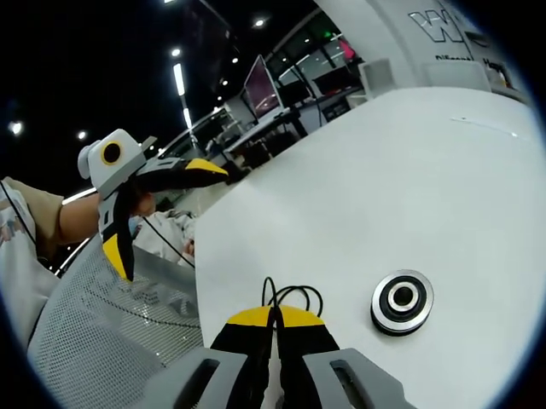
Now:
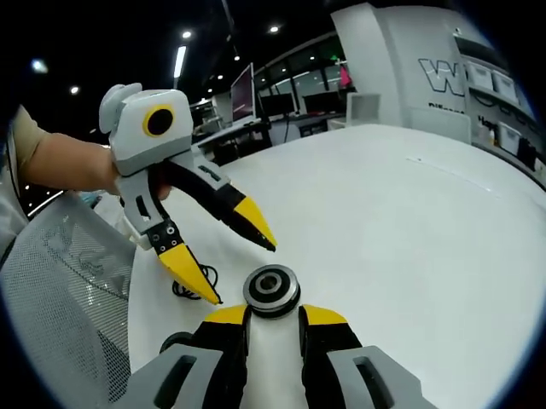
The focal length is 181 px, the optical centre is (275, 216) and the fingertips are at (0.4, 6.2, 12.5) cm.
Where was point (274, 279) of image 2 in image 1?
[410, 292]
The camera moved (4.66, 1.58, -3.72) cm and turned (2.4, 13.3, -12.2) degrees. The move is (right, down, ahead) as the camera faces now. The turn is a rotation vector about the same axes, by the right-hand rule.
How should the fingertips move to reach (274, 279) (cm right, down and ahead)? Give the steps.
Same point in image 1: (410, 292)
Lens distortion: too large to triangulate
Depth ≈ 13.1 cm
Right of the camera ≈ -0.1 cm
Down from the camera ≈ 4.8 cm
From the fingertips = (right, down, depth) − fingertips = (-0.1, 4.8, 13.1) − (0.4, 6.2, 12.5) = (-0.5, -1.4, 0.6) cm
Would the fingertips close on that exact spot? maybe
